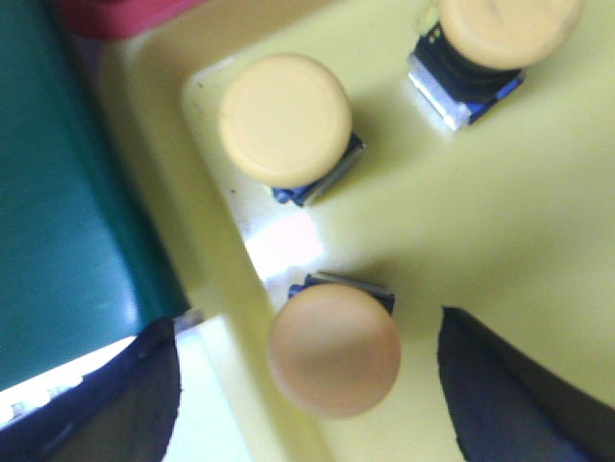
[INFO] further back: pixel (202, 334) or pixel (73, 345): pixel (202, 334)
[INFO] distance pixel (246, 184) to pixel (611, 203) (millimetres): 157
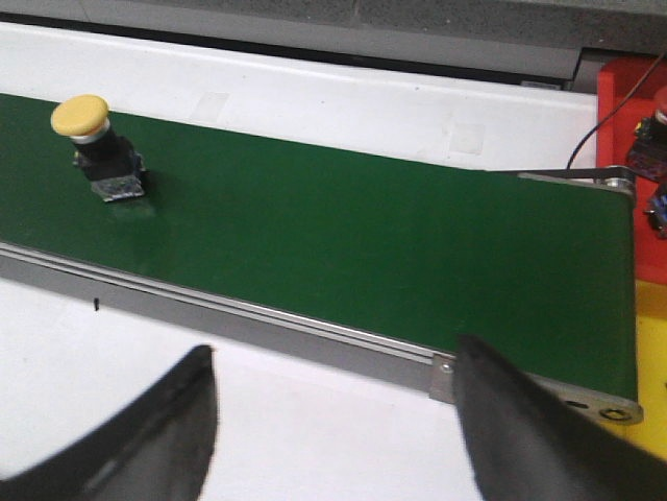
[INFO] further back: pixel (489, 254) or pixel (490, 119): pixel (490, 119)
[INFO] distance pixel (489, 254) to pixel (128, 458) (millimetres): 300
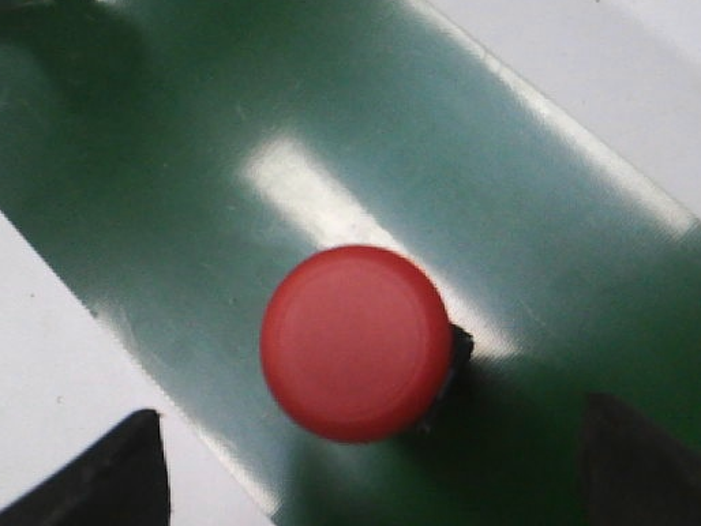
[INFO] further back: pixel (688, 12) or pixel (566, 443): pixel (688, 12)
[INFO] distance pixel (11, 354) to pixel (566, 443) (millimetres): 237
